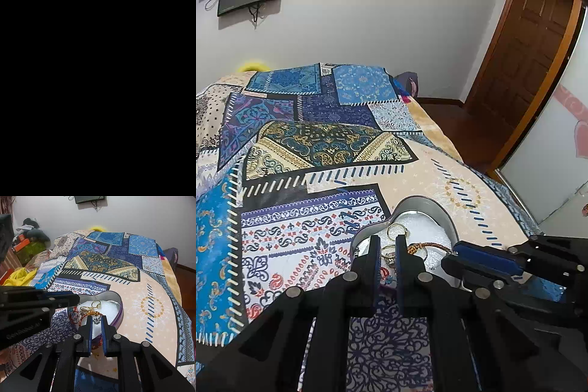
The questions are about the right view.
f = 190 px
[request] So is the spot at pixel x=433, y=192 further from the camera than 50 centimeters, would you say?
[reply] no
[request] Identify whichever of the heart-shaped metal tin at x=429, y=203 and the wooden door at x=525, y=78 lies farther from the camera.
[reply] the wooden door
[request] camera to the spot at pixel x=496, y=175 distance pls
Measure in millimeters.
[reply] 1148 millimeters
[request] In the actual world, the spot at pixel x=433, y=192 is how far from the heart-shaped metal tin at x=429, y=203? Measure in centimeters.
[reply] 4.9 centimeters
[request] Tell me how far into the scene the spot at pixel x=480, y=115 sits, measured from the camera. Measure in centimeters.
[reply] 171.7 centimeters
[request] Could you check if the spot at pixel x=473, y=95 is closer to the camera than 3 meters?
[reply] yes
